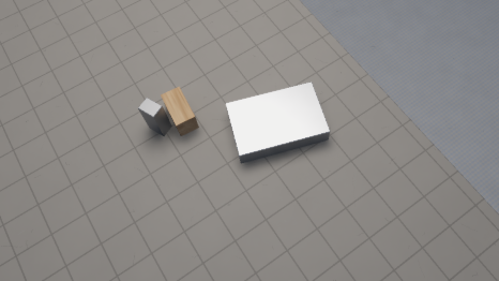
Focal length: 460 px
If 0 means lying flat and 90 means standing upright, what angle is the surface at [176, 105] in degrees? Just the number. 0
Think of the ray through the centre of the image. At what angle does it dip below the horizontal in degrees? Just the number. 66
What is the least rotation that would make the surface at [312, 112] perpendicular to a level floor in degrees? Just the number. 90
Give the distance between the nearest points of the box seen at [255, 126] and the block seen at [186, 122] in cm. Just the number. 4.3
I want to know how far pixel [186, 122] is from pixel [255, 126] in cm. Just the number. 9.3
